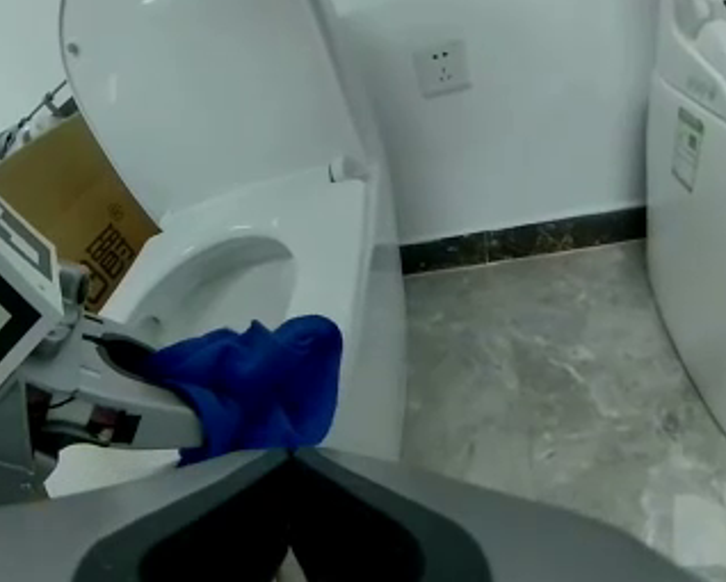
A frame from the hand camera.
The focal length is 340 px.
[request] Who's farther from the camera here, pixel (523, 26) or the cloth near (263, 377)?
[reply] pixel (523, 26)
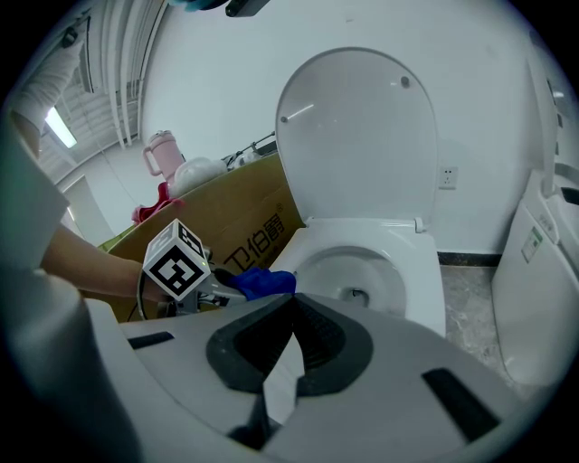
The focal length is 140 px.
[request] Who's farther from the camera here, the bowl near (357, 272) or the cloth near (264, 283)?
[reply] bowl
